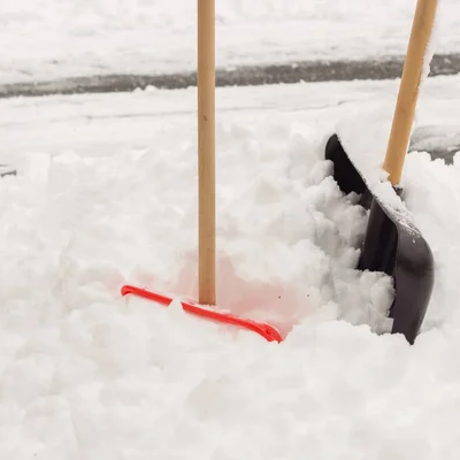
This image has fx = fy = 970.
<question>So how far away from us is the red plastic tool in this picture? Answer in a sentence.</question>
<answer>The red plastic tool has a depth from the camera of 178 cm.</answer>
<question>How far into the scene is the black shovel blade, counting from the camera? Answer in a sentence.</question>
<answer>The scene depth at the black shovel blade is 186 cm.</answer>
